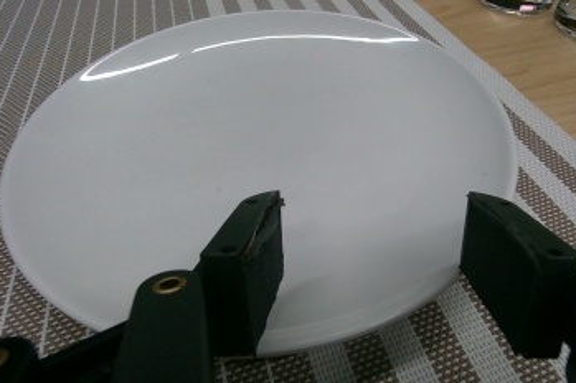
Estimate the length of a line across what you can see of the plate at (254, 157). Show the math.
Real span ~ 18.4 cm
Edge pixels: (0, 183), (515, 183)
Span in pixels = 515 - 0 = 515 px
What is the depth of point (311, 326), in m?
0.10
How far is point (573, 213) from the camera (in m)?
0.14
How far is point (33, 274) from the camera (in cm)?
10.4
